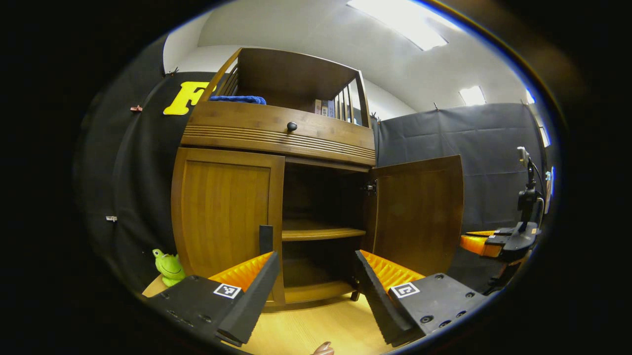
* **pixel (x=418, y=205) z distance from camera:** 297 millimetres
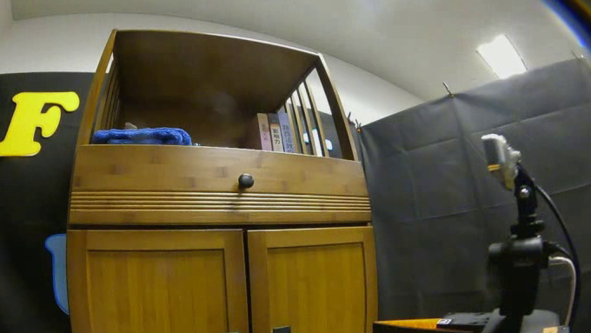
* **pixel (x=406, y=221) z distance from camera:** 1262 millimetres
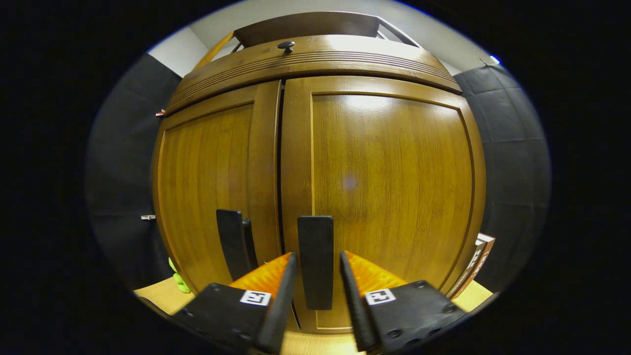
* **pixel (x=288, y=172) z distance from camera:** 158 millimetres
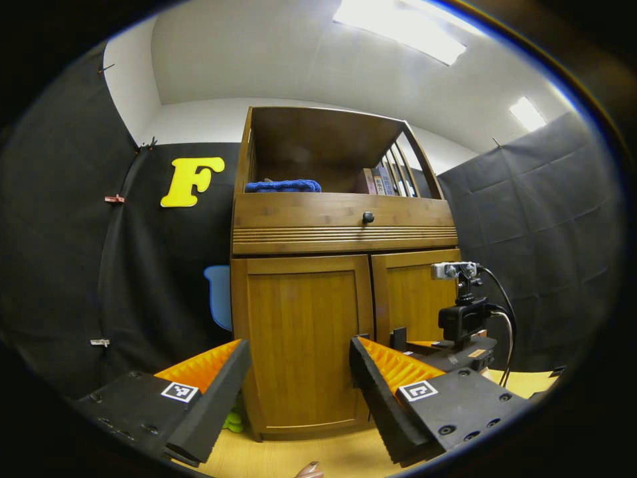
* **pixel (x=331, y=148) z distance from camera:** 849 millimetres
